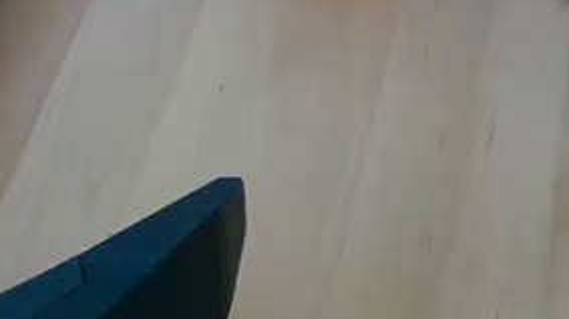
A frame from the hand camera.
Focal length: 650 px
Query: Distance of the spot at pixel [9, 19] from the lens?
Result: 300 millimeters from the camera.
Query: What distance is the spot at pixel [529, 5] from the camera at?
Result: Its depth is about 329 millimeters.
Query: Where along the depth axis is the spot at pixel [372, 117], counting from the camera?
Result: The spot at pixel [372, 117] sits about 305 millimeters away.
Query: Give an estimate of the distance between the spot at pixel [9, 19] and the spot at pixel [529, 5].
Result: The distance is about 254 millimeters.
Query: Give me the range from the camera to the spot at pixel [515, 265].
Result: About 295 millimeters.
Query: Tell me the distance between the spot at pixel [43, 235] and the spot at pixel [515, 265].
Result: Around 203 millimeters.
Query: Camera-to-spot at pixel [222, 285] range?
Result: It's roughly 100 millimeters from the lens.
